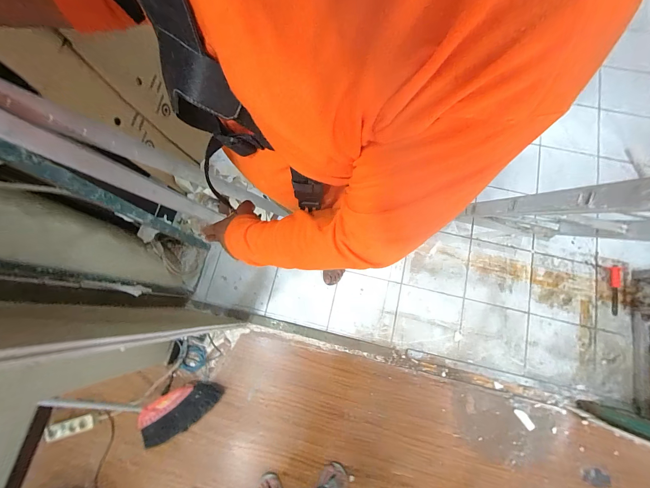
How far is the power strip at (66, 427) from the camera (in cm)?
109.0
